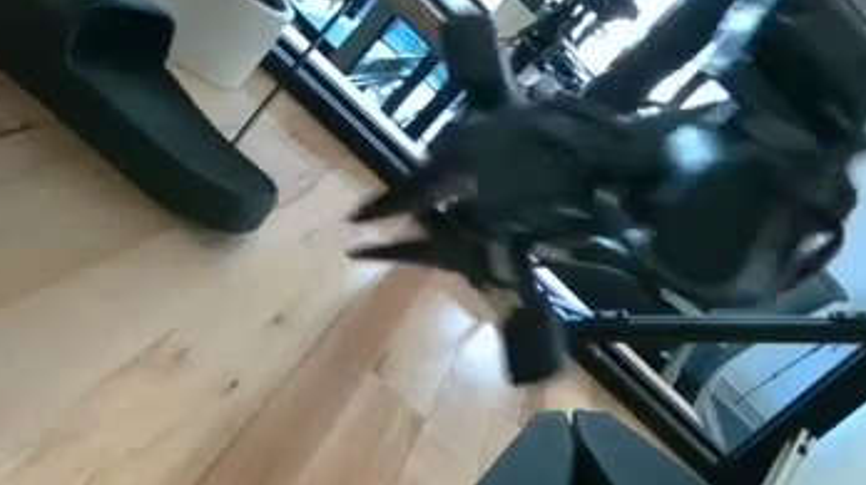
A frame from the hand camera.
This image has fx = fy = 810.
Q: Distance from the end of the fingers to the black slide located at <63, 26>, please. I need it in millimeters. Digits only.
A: 409
